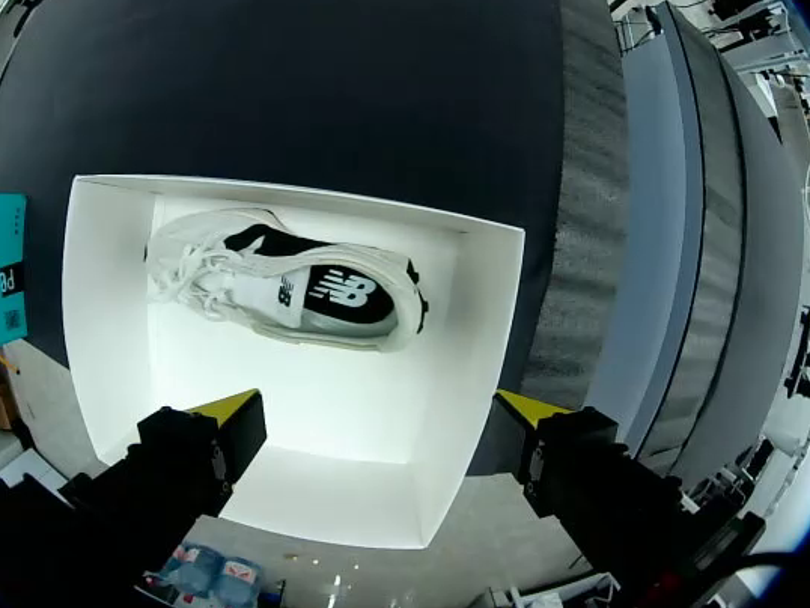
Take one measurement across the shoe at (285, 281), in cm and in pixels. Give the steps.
True size ≈ 8.6 cm
Endpoints: (270, 335), (299, 237)
Apparent size = √((299 − 270)² + (335 − 237)²) = 102 px
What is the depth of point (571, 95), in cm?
31.2
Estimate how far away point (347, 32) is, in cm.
29.8
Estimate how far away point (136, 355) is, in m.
0.31
